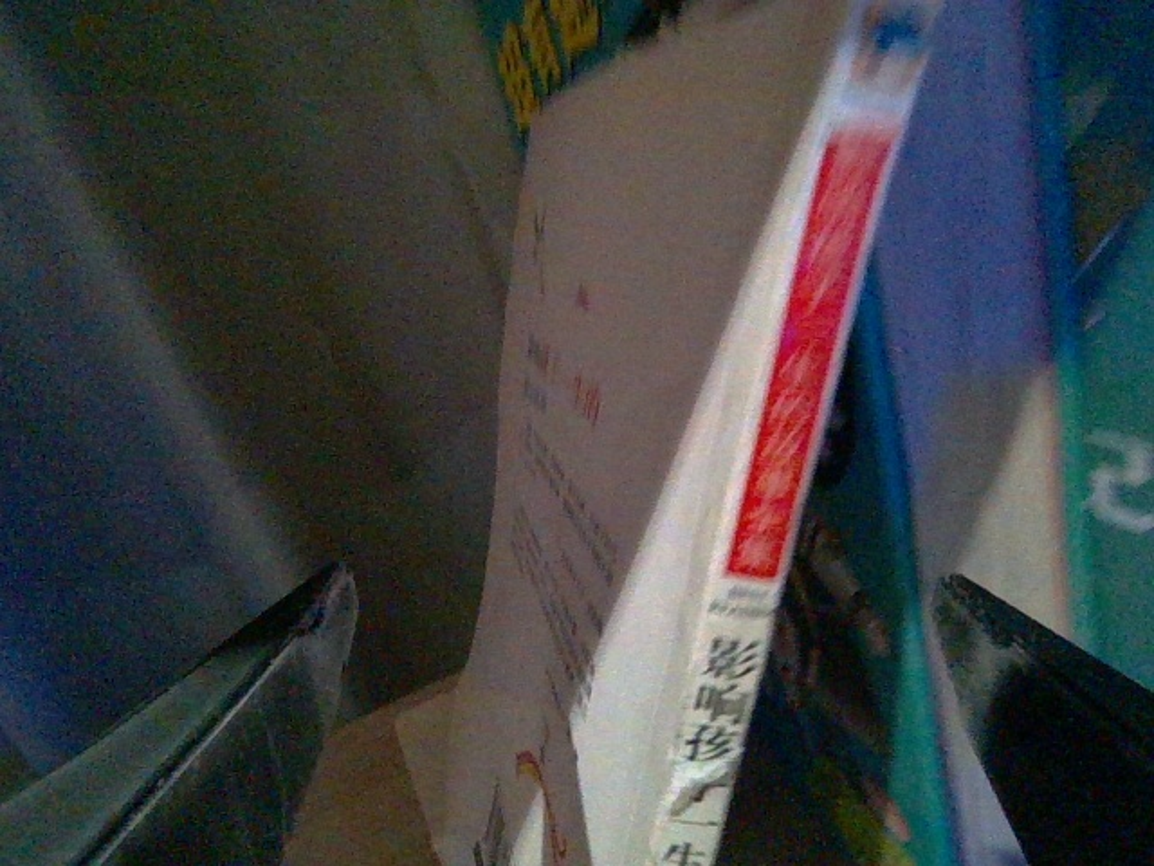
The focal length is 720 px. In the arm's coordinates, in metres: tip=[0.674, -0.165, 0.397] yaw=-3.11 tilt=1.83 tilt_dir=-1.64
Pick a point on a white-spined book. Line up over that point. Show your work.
White-spined book: at (722, 596)
Where the gripper would land: (639, 594)
Offset right in the image ~ 0.010 m
Offset up in the image ~ -0.026 m
Image right, in the arm's axes = (cos(yaw), sin(yaw)) = (cos(-3.11), sin(-3.11)) = (-1.000, -0.032)
Image up, in the arm's axes = (-sin(yaw), cos(yaw)) = (0.032, -1.000)
Move = offset right * image right + offset up * image up = 0.010 * (-1.000, -0.032) + (-0.026) * (0.032, -1.000) = (-0.011, 0.026) m
New position = tip + move = (0.674, -0.165) + (-0.011, 0.026) = (0.663, -0.139) m
Distance to move = sqrt((-0.011)**2 + 0.026**2) = 0.028 m
Lined up already (within 0.02 m)? 0.028 >= 0.02, so no
